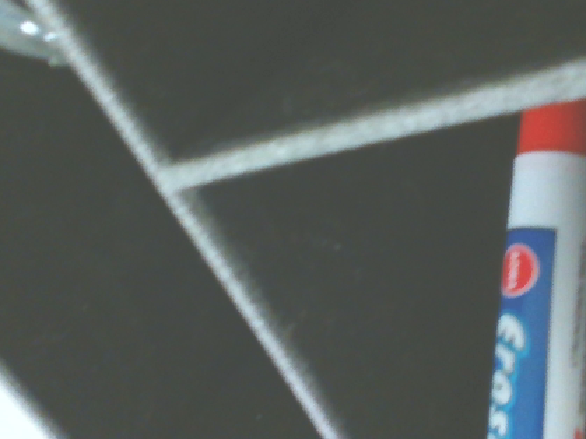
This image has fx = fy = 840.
Q: please estimate depth for the marker at column 550, row 281
[centimeters]
A: 12 centimeters
Q: Find the depth of the point at column 491, row 76. [centimeters]
A: 10 centimeters
Q: Which lies at the greater depth: the point at column 295, row 70 or the point at column 334, row 326?
A: the point at column 334, row 326
Q: Tell me how far into the scene the point at column 523, row 188 sits, measured from the camera. [centimeters]
A: 12 centimeters
Q: What's the range from the camera to the point at column 3, row 407 in centimeters?
A: 182 centimeters
Q: For this image, determine the depth of the point at column 295, row 153. [centimeters]
A: 11 centimeters
Q: Compute the depth of the point at column 11, row 146 in camera coordinates. [centimeters]
A: 18 centimeters
